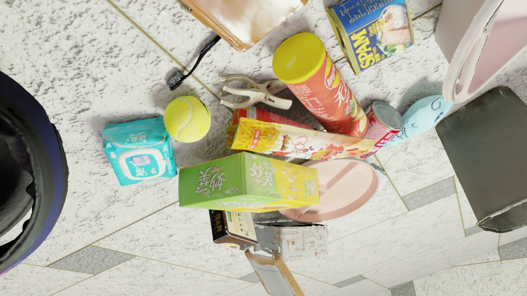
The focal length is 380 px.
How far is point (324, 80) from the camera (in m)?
0.52
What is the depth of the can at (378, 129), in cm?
66.9
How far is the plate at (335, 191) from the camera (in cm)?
82.4
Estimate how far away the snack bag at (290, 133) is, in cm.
58.8
